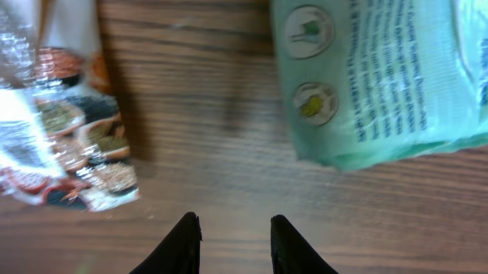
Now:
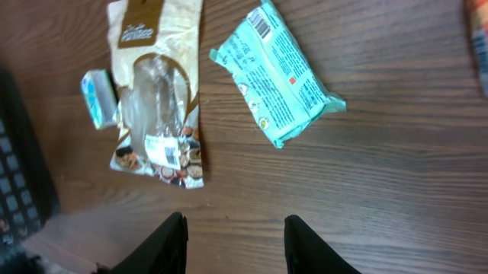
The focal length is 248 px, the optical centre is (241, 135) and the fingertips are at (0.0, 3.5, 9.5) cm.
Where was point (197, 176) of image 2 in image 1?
[121, 187]
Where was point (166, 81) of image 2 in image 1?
out of view
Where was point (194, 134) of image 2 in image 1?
[93, 75]
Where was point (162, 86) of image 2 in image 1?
out of view
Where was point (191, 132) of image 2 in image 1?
[78, 70]
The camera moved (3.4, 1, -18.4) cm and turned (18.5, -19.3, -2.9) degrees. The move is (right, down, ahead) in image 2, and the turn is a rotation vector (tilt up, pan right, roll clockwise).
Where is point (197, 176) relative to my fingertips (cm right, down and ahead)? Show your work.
Same point in image 1: (121, 187)
Lens distortion: small
Corrected for the turn = (121, 187) rotated by (-18.5, 19.3, 2.9) degrees = (201, 265)
Parallax in y = 265 - 176 = 89 px
Pixels from centre = 265 - 135 = 130 px
Depth = (focal length · move down - pixels from centre · move ahead) / parallax = (248 · 1 - 130 · (-18.4)) / 89 = (248 - (-2392)) / 89 = 2640 / 89 = 29.7 cm
Right of the camera = (x - centre x) · depth / focal length = (197 - 241) · 29.7 / 248 = -5.3 cm
Down from the camera = (y - centre y) · depth / focal length = (176 - 135) · 29.7 / 248 = 4.9 cm
Offset = (right, down, depth) - fingertips = (-5.3, 4.9, 29.7) - (0.0, 3.5, 9.5) = (-5.3, 1.4, 20.2) cm
Would the fingertips close on that exact spot? no
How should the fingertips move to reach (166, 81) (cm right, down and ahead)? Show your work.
Same point in image 1: out of view, so can't triangulate
Estimated depth ≈ 27.8 cm
Right of the camera = (x - centre x) · depth / focal length = (166 - 241) · 27.8 / 248 = -8.4 cm
Down from the camera = (y - centre y) · depth / focal length = (81 - 135) · 27.8 / 248 = -6.1 cm
Offset = (right, down, depth) - fingertips = (-8.4, -6.1, 27.8) - (0.0, 3.5, 9.5) = (-8.4, -9.6, 18.3) cm
Would the fingertips close on that exact spot? no
